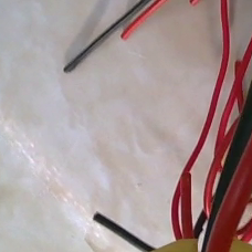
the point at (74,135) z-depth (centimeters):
22
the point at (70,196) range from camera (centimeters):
22
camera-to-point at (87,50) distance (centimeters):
21
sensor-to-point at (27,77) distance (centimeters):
22
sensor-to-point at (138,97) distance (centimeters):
21
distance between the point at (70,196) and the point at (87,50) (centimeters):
7
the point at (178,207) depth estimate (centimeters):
21
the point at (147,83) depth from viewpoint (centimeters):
21
